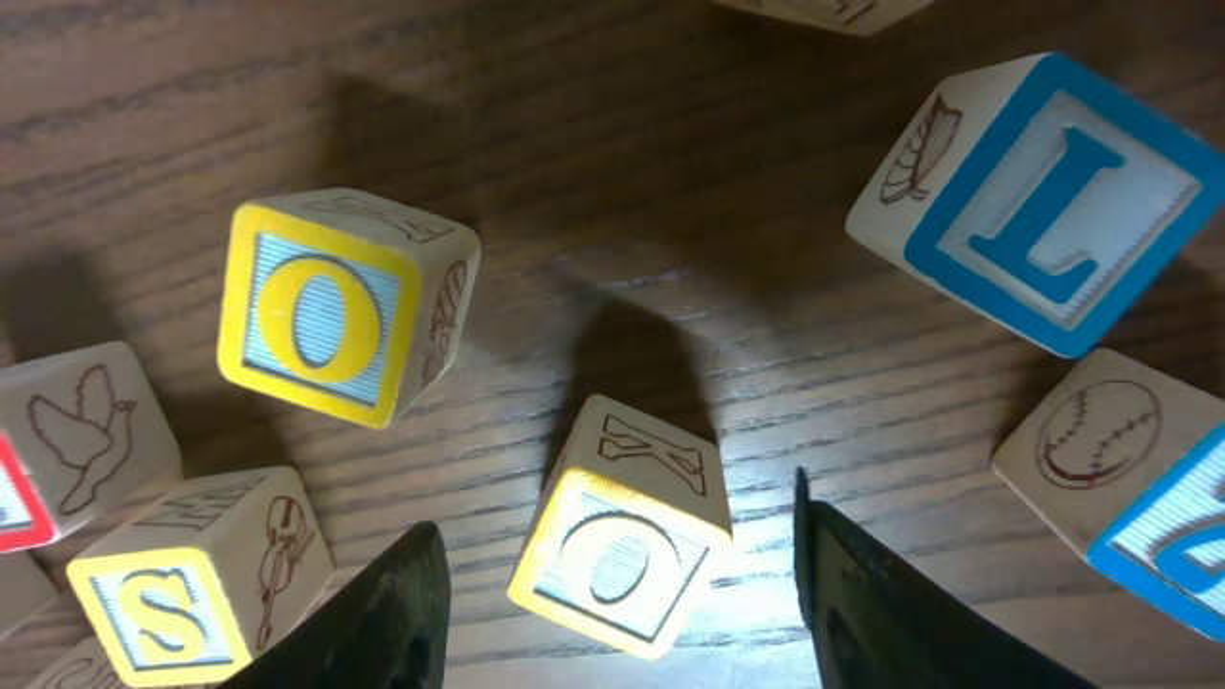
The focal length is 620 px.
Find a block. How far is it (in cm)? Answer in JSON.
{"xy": [1044, 190], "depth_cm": 7.8}
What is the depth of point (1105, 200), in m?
0.078
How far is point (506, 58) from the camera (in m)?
0.109
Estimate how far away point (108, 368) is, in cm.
12.7
